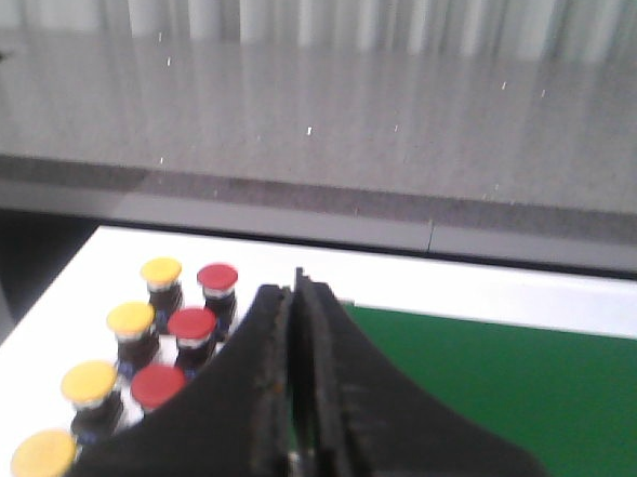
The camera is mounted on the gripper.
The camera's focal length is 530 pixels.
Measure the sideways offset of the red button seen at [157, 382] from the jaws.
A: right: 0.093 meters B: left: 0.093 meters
B
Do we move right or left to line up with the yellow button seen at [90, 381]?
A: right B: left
B
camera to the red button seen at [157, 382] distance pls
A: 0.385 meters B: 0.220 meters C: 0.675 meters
A
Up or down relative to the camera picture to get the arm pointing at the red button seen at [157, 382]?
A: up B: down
B
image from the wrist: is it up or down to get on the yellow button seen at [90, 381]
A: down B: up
A
